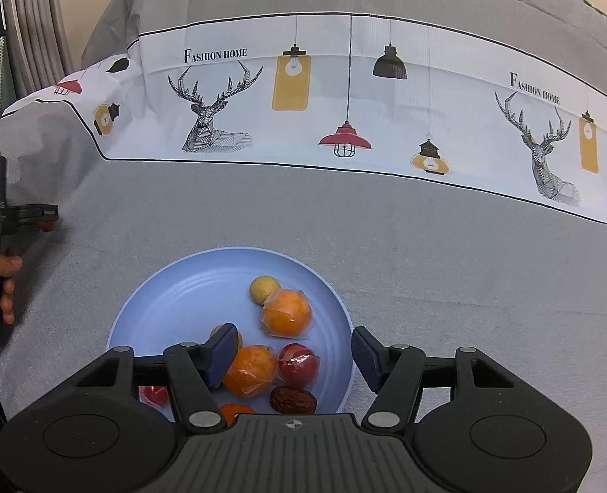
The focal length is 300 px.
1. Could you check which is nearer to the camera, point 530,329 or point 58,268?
Point 530,329.
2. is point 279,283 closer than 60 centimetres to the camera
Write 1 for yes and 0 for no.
1
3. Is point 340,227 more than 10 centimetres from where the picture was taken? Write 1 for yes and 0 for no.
1
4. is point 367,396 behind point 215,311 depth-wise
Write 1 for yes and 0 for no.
0
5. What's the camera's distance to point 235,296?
26.6 centimetres.
